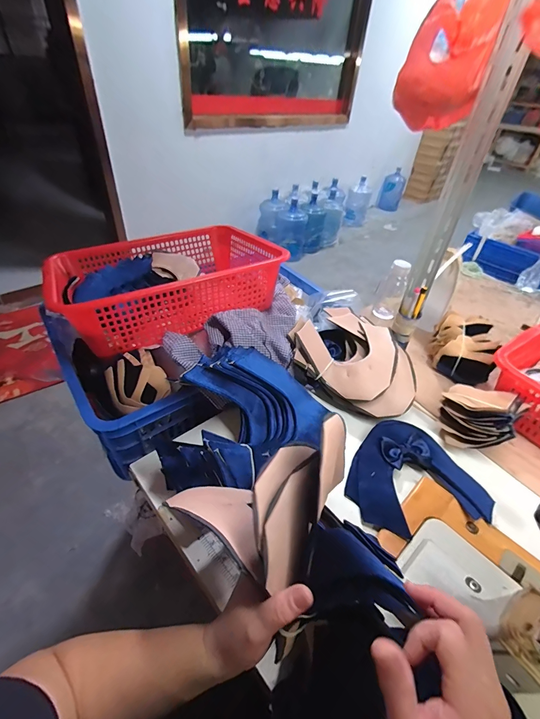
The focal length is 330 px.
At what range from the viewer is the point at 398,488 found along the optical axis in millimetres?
522

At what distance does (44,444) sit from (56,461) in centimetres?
9.2

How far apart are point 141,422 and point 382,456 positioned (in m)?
0.392

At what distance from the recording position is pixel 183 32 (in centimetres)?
157.2

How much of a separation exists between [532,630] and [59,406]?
62.61 inches

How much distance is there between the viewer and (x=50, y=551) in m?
1.042

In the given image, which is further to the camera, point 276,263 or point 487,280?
point 487,280

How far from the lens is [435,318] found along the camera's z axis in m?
0.834

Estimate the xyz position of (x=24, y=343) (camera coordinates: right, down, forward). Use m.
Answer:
(-1.228, -0.080, 1.643)

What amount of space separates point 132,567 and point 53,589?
9.32 inches

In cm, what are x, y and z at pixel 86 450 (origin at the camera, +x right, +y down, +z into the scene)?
(-71.7, 35.5, 128.7)

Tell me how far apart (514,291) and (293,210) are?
1.722 metres

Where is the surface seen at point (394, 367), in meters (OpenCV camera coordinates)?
(0.230, 0.015, 0.605)

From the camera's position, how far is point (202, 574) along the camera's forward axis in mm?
408

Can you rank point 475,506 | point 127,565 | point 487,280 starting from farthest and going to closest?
1. point 487,280
2. point 127,565
3. point 475,506

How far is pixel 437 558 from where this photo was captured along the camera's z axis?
1.389 ft

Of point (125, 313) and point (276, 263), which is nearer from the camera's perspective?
point (125, 313)

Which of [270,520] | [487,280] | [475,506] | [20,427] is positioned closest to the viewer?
[270,520]

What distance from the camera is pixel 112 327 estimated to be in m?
0.521

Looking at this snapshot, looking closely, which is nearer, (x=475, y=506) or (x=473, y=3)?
(x=473, y=3)

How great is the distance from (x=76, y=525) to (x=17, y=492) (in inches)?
10.64

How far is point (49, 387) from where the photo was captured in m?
1.448

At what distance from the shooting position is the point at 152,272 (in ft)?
2.082
